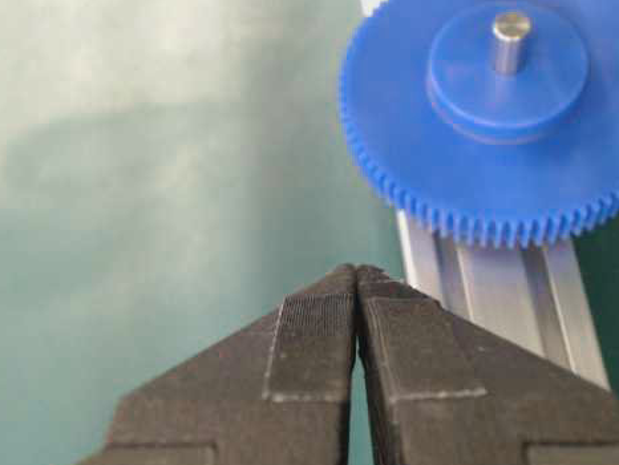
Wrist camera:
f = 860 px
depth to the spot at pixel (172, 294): 33.3 centimetres.
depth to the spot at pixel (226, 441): 8.5 centimetres.
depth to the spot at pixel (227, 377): 10.1 centimetres.
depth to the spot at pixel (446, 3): 30.0 centimetres.
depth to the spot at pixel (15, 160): 37.0 centimetres.
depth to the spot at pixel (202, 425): 8.8 centimetres.
